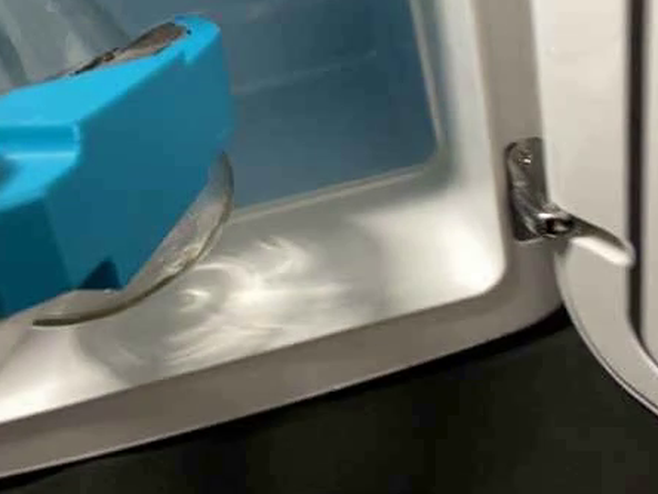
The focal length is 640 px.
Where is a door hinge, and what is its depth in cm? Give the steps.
Position in the image: (538, 218)
Endpoints: (531, 139), (547, 237)
Span in pixels = sqrt((547 - 531)**2 + (237 - 139)**2) = 99 px
Physical span ~ 2.8 cm
Depth = focal length * physical span / span in pixels = 640 * 2.8 / 99 = 18.1 cm
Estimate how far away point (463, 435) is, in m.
0.197
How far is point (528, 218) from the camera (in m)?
0.184
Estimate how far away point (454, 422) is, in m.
0.202
